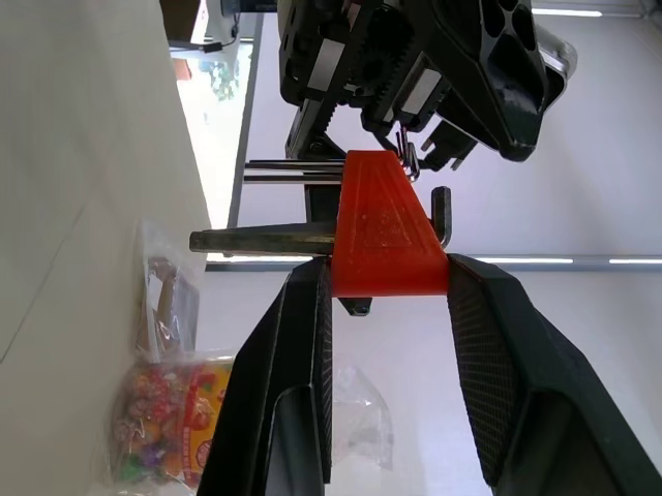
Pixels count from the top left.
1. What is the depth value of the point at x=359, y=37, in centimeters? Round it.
The camera is separated from the point at x=359, y=37 by 12 centimeters.
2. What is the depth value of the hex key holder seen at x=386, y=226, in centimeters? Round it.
The camera is separated from the hex key holder seen at x=386, y=226 by 11 centimeters.
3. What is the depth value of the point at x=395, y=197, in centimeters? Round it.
The camera is separated from the point at x=395, y=197 by 12 centimeters.
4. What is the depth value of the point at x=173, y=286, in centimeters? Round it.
The camera is separated from the point at x=173, y=286 by 47 centimeters.
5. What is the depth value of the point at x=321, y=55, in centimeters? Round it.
The camera is separated from the point at x=321, y=55 by 12 centimeters.
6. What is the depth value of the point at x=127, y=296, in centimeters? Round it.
The camera is separated from the point at x=127, y=296 by 41 centimeters.
